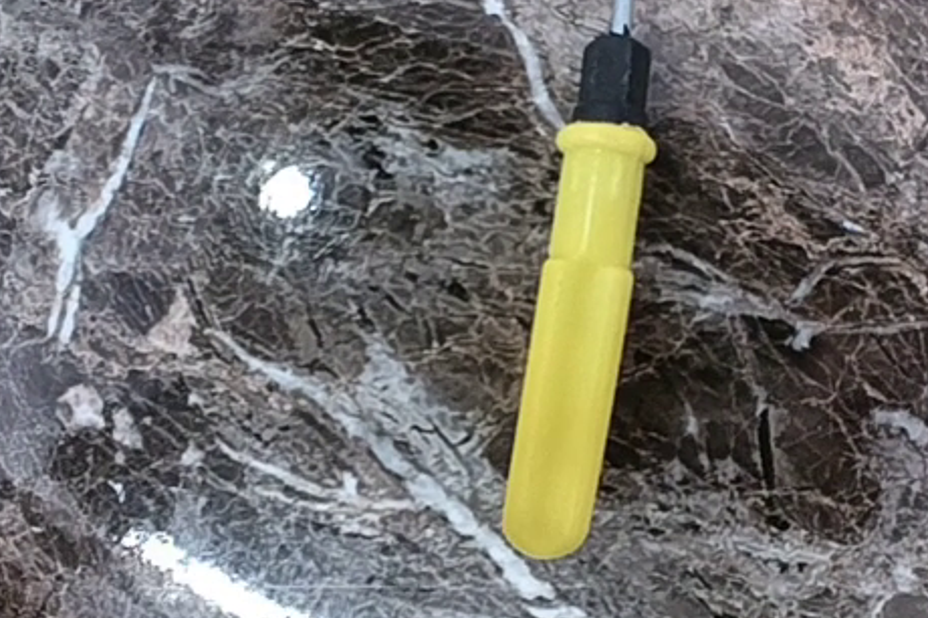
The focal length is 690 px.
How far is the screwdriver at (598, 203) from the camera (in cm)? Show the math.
Physical size: about 1.5 cm
Opposite edges: (557, 197), (638, 209)
Size in pixels = sqrt((638 - 557)^2 + (209 - 197)^2) = 82 px
Depth = focal length * physical size / size in pixels = 690 * 1.5 / 82 = 12.6 cm
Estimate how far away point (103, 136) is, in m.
0.15
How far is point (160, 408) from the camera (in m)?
0.15
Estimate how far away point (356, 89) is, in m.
0.14
